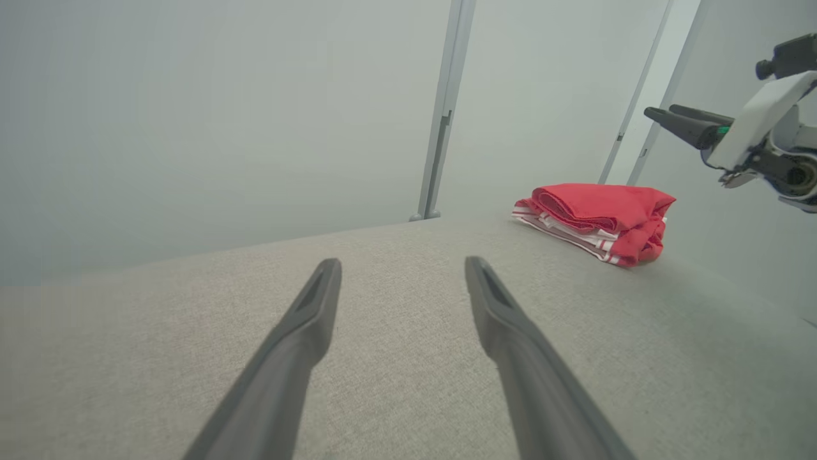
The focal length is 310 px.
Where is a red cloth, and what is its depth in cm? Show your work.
Position in the image: (622, 209)
Edges: (527, 198), (663, 233)
Span in pixels = √((663 − 527)² + (233 − 198)²) = 140 px
Actual span ≈ 22.0 cm
Distance = focal length × actual span / span in pixels = 310 × 22.0 / 140 = 48.7 cm
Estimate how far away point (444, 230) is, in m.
0.43
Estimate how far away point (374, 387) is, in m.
0.19
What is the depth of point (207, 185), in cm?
56.7
